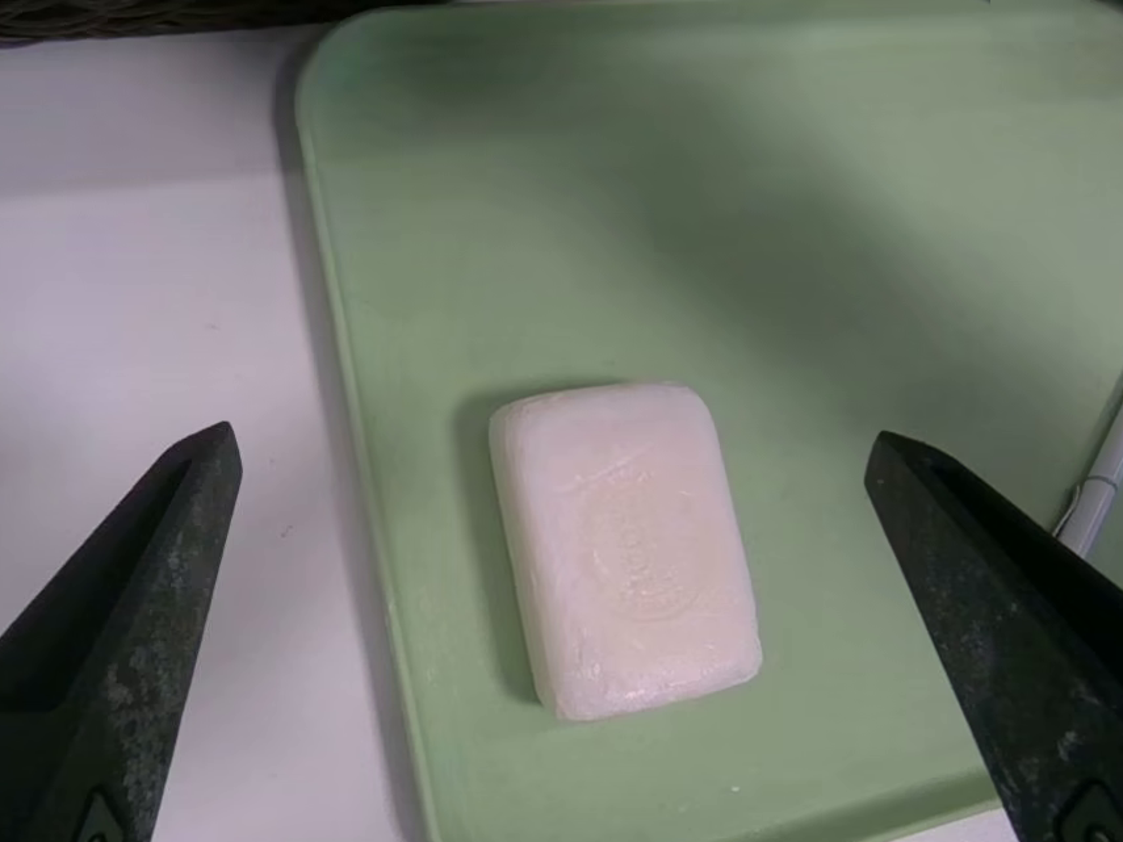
**Before the grasp: does the white block located at [635, 593] fit within a 0.05m grip aperture? Yes or no?**
No.

**Using depth, how far is the slim white pen located at [1096, 490] from the white block located at [635, 593] in metres? No need to be exact. Leave out the unit.**
0.17

